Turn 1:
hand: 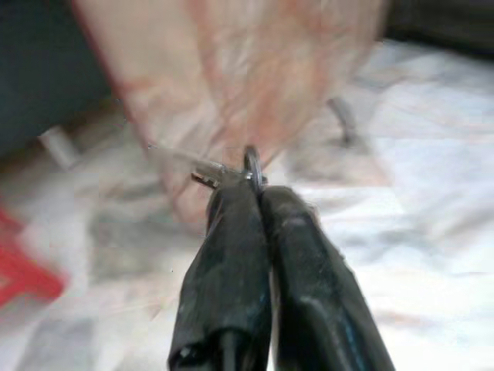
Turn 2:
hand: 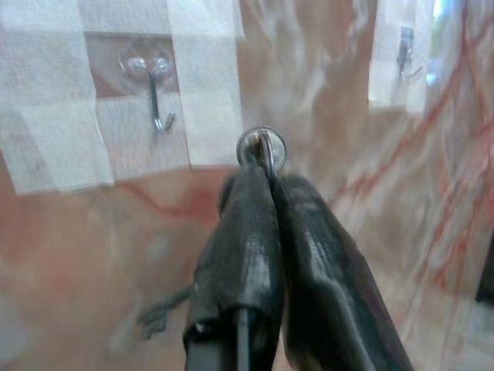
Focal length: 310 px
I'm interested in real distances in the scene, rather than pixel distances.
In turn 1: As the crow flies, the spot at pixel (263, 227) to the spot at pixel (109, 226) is 996 millimeters.
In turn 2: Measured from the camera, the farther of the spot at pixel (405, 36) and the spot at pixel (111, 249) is the spot at pixel (405, 36).
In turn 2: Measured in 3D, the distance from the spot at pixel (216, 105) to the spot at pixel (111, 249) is 79 millimeters.
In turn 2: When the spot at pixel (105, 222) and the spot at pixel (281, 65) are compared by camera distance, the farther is the spot at pixel (281, 65).
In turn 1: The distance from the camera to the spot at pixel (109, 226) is 961 millimeters.
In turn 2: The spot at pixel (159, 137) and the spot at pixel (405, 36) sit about 202 millimeters from each other.
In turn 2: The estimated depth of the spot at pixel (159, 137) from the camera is 133 millimeters.
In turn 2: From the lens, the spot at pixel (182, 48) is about 131 millimeters away.
